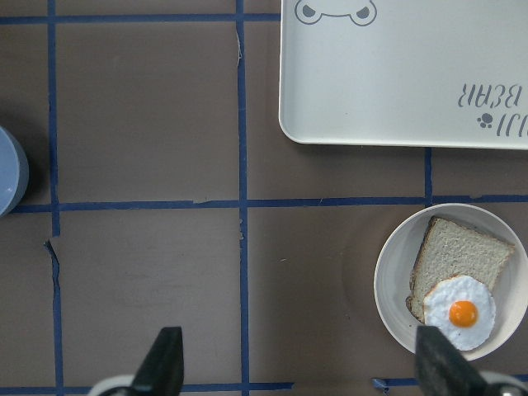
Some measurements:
Compared with panning left, does panning the camera right carry less or more chance of the bread at x=454, y=251 blocking the middle of the view?
more

If someone blew on the plate at x=400, y=249 from the side facing the middle of the photo, which way would it drift in the image, right or left?
right

Should a rope on the bread at x=454, y=251 be pulled rightwards to centre it in the frame?
no

If I push the plate at x=400, y=249 from its left side, will it move away from the centre or toward the centre of the photo?
away from the centre

